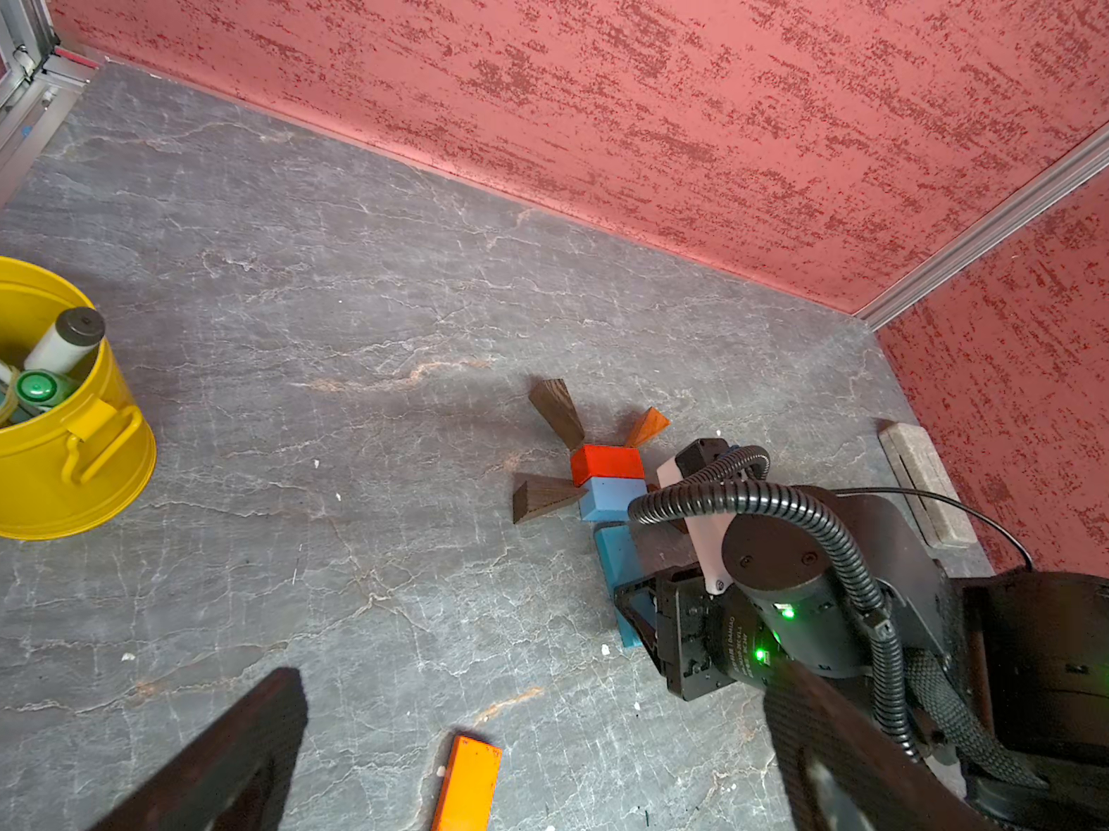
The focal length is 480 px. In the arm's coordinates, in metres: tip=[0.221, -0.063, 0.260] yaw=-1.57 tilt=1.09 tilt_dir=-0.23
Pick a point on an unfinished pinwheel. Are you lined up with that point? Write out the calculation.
Unfinished pinwheel: pixel (600, 476)
Where the gripper would land if it went straight down: (372, 727)
Error right in the picture ≈ 0.159 m
Error up in the picture ≈ 0.178 m
Picture right, in the arm's axes = (cos(yaw), sin(yaw)) = (cos(-1.57), sin(-1.57)) = (0.001, -1.000)
Picture up, in the arm's axes = (-sin(yaw), cos(yaw)) = (1.000, 0.001)
Move = error right · picture right + error up · picture up = 0.159 · (0.001, -1.000) + 0.178 · (1.000, 0.001) = (0.178, -0.159) m
Goal = tip + move = (0.221, -0.063) + (0.178, -0.159) = (0.399, -0.222) m
Distance to move = √(0.178² + (-0.159)²) = 0.239 m
Lined up (within 0.02 m)? 0.239 ≥ 0.02, so no
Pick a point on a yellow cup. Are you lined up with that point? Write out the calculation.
Yellow cup: pixel (12, 468)
Where the gripper would land if it went straight down: (372, 727)
Error right in the picture ≈ -0.182 m
Error up in the picture ≈ 0.088 m
Picture right, in the arm's axes = (cos(yaw), sin(yaw)) = (cos(-1.57), sin(-1.57)) = (0.001, -1.000)
Picture up, in the arm's axes = (-sin(yaw), cos(yaw)) = (1.000, 0.001)
Move = error right · picture right + error up · picture up = -0.182 · (0.001, -1.000) + 0.088 · (1.000, 0.001) = (0.088, 0.182) m
Goal = tip + move = (0.221, -0.063) + (0.088, 0.182) = (0.309, 0.119) m
Distance to move = √(0.088² + 0.182²) = 0.202 m
Lined up (within 0.02 m)? 0.202 ≥ 0.02, so no
